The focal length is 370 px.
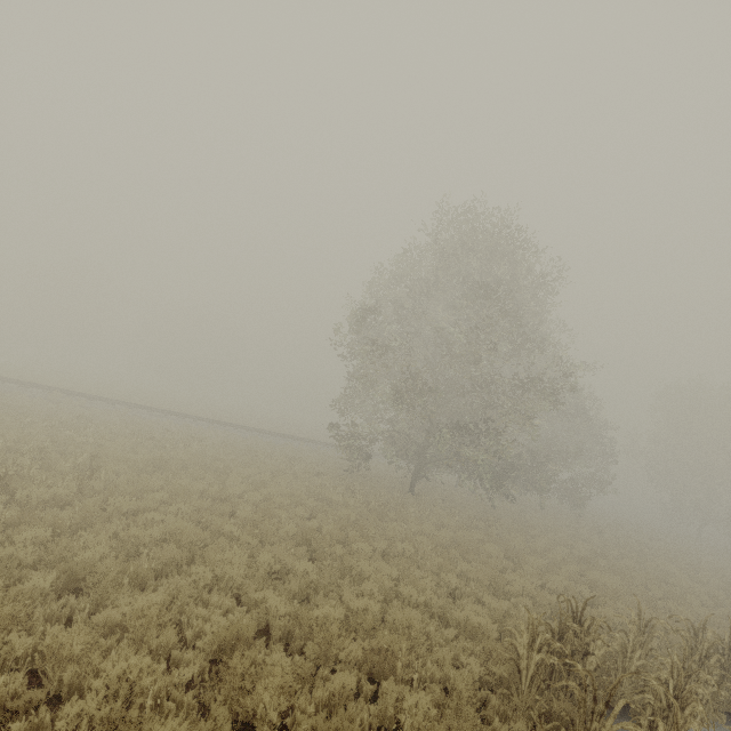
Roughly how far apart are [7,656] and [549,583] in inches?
541

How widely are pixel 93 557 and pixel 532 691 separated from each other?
26.7ft

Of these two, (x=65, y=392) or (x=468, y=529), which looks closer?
(x=468, y=529)

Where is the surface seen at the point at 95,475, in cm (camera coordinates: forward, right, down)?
(1114, -823, 336)

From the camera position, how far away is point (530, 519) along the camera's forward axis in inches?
940

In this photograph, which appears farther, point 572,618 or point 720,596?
point 720,596

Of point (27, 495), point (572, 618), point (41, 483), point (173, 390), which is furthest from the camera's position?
point (173, 390)

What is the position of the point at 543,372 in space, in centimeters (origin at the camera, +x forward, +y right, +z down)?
(1912, 929, 39)

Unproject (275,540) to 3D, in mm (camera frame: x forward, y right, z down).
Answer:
(10477, -2570, 5025)

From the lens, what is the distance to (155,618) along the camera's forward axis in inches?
219

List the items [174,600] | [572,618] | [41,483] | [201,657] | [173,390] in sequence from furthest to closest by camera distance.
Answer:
[173,390], [41,483], [572,618], [174,600], [201,657]

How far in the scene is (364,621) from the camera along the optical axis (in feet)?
23.3

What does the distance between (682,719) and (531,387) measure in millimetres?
14140

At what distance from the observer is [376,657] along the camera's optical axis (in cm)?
631

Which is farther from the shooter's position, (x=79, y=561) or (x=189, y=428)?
(x=189, y=428)

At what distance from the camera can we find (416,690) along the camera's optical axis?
6043 millimetres

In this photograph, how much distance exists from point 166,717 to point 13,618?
98.2 inches

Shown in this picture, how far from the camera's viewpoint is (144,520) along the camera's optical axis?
30.2ft

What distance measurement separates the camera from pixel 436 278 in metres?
20.2

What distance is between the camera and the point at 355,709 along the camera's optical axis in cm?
541
